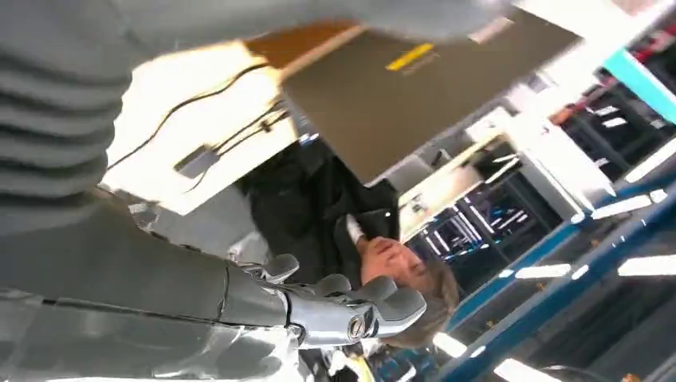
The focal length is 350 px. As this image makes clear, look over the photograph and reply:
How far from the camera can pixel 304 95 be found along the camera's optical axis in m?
0.519

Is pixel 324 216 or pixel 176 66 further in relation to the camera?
pixel 324 216

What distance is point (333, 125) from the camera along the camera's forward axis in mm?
474

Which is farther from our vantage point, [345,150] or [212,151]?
[212,151]

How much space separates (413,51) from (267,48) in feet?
0.915

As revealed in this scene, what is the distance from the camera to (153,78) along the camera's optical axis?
0.401 meters

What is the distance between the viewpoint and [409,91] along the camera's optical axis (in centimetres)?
47.4

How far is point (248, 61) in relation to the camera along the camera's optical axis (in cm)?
47.5

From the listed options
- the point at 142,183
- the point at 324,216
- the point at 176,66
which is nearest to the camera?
the point at 176,66

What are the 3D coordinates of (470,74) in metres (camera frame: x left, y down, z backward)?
(-0.178, -0.161, -0.463)

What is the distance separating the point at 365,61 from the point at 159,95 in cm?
29.1

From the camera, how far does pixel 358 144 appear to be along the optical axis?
44.8cm

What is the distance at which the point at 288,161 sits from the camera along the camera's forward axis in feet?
2.775

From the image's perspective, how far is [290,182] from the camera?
32.75 inches

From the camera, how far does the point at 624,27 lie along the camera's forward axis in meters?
0.568

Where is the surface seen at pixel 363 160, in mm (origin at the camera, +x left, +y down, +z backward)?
(-32, -42, -434)

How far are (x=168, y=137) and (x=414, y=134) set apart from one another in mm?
352

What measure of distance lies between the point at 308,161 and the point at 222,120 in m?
0.311

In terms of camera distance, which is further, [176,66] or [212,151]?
[212,151]

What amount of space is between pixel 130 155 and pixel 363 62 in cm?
36.5

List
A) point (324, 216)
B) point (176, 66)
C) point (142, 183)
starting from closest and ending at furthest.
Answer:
point (176, 66), point (142, 183), point (324, 216)

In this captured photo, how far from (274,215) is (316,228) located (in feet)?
0.343

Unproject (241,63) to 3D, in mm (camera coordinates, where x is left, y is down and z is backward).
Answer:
(132, -178, -469)
